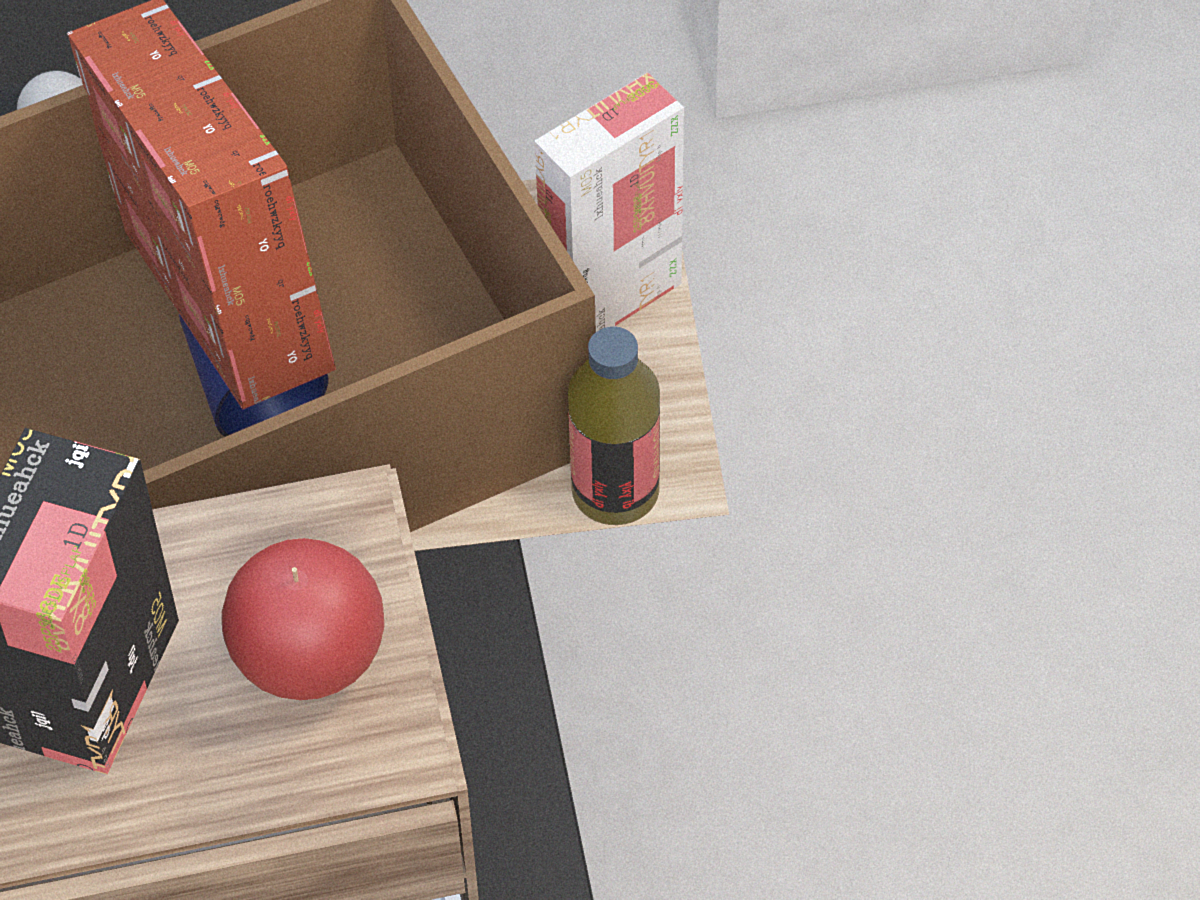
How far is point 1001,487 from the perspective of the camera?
10.089ft

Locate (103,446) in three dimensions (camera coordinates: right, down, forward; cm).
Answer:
(-32.4, -0.2, 208.3)

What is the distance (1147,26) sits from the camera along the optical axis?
3396mm

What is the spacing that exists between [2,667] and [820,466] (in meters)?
1.612

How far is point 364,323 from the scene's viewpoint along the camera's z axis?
2136 millimetres

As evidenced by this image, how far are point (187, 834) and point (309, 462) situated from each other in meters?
0.372

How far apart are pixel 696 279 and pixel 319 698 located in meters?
1.633

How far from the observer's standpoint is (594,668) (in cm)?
297.0

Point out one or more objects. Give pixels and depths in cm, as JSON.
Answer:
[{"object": "bottle", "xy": [614, 431], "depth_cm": 195.9}]

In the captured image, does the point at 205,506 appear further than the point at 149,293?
No

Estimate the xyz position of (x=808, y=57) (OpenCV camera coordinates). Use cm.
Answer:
(21.4, -40.2, 327.5)

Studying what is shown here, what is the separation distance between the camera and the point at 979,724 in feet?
9.618

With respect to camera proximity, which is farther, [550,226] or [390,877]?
[550,226]

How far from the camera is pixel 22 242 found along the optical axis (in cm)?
211.2

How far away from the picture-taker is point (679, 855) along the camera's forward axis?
9.389 feet

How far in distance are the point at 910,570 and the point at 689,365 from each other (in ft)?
3.126

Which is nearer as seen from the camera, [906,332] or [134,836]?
[134,836]

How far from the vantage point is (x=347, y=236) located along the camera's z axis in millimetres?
2176
